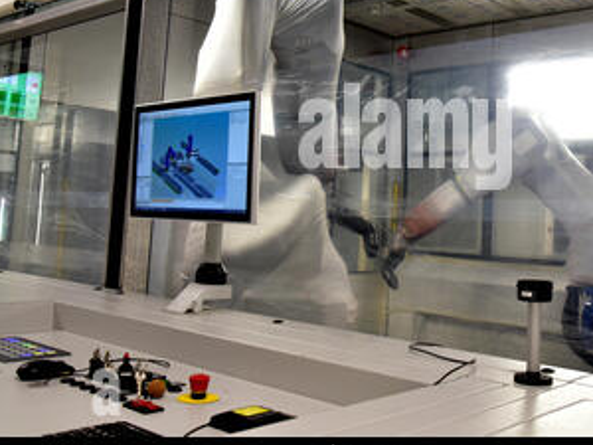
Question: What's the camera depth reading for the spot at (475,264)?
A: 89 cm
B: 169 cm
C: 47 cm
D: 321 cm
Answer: D

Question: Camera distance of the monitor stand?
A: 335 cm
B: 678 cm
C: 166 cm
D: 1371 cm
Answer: A

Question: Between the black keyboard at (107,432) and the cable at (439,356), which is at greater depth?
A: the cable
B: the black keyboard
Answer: A

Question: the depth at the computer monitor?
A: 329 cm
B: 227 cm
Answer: A

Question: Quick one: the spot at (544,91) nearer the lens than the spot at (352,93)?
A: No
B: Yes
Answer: B

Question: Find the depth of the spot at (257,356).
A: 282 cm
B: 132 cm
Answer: A

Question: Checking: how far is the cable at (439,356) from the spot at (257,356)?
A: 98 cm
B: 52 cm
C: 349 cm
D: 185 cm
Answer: B

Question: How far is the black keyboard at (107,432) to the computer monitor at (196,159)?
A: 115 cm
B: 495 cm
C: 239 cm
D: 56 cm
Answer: A

